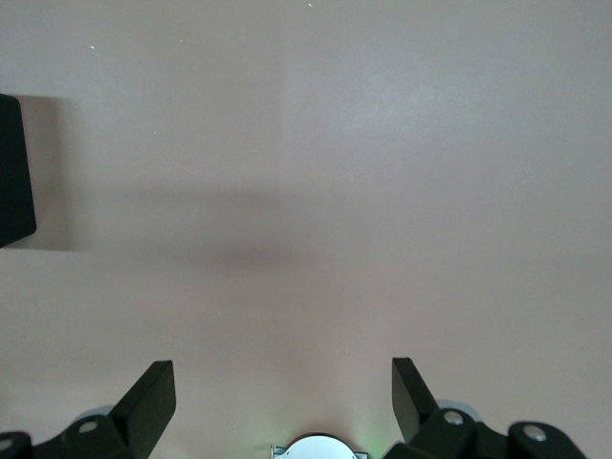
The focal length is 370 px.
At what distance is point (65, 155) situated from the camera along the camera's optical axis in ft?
1.984

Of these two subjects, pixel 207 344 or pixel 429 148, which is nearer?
pixel 429 148

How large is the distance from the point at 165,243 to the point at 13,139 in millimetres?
279

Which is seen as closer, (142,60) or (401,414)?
(401,414)

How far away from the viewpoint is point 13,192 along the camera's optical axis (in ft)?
1.899

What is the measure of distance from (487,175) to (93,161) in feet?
2.096

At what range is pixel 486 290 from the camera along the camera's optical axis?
0.630m

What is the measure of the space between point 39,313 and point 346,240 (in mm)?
580

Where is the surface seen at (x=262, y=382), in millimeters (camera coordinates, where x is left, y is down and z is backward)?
(86, 284, -693)

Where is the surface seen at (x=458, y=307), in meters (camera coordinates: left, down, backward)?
(-0.261, 0.133, -0.640)

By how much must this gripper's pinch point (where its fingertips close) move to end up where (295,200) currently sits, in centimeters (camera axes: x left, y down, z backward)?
(1.0, -11.0, -44.3)

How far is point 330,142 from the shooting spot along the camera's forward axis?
1.910 ft

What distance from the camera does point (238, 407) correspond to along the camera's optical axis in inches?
27.94

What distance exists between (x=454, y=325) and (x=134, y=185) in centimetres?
59.9

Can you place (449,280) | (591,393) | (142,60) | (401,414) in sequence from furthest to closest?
(591,393), (449,280), (142,60), (401,414)

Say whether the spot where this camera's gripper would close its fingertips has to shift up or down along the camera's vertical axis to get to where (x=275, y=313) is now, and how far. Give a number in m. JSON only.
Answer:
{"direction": "down", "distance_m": 0.086}

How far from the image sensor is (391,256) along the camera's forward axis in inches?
24.54

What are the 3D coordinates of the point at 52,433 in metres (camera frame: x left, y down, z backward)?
(0.519, 0.411, -0.743)

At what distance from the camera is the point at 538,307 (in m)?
0.633

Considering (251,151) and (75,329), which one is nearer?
(251,151)

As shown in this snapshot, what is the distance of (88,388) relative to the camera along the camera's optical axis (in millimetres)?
714

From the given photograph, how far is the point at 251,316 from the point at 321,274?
0.149 m

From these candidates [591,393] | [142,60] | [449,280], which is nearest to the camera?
[142,60]

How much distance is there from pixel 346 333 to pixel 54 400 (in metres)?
0.593

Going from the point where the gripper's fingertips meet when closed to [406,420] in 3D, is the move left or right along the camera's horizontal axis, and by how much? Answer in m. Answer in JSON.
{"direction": "right", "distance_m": 0.046}

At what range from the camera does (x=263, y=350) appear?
2.219 ft

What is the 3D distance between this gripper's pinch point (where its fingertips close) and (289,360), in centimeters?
54.7
